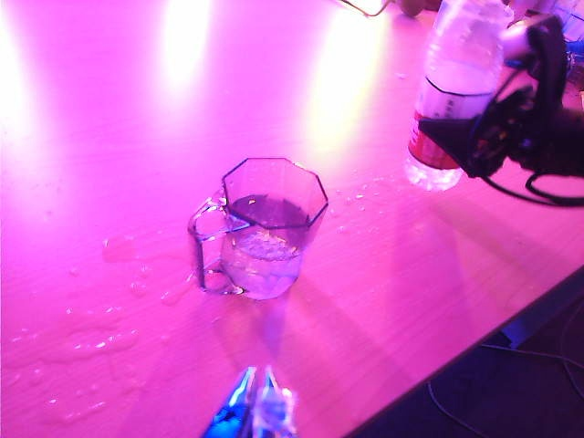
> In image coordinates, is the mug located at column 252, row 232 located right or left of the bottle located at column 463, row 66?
left
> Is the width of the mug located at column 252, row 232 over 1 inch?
yep
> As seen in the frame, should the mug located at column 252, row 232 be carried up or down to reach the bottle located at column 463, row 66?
up
